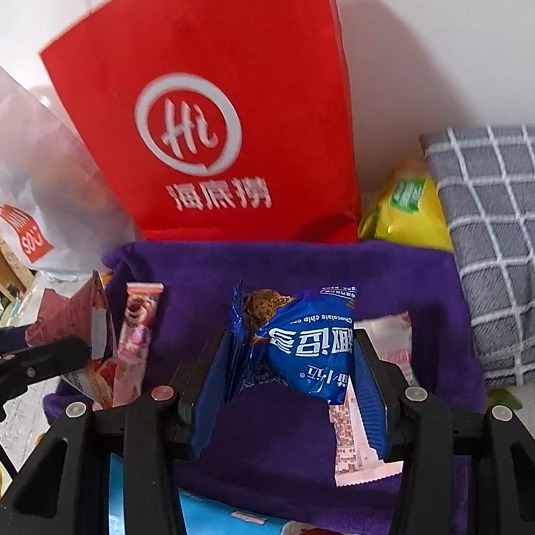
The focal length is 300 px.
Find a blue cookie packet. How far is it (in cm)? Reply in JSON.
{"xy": [303, 349], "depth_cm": 10.5}
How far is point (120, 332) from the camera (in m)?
0.265
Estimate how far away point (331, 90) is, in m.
0.161
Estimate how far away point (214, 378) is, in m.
0.090
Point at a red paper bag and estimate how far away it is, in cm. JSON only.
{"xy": [203, 87], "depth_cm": 16.5}
